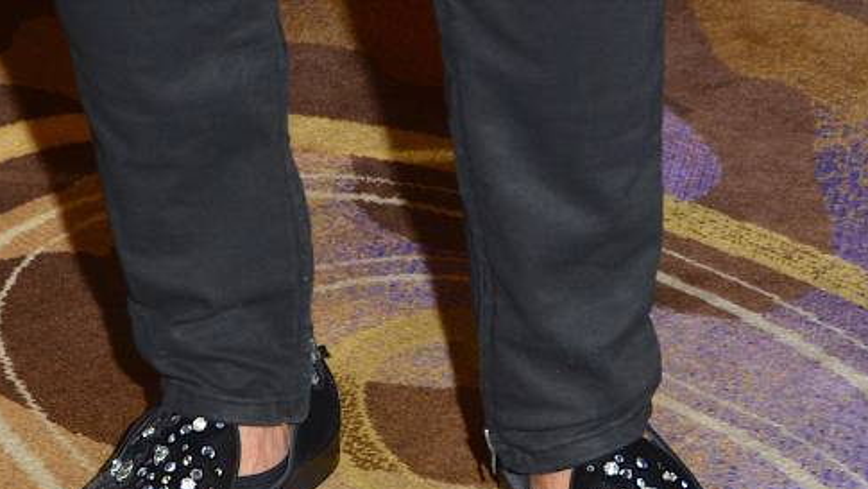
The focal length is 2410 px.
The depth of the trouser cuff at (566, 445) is 1.67 m.
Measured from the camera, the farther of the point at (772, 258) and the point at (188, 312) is the point at (772, 258).
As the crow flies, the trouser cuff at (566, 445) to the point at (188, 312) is 0.28 m.
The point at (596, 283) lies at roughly 1.59 m from the camera.
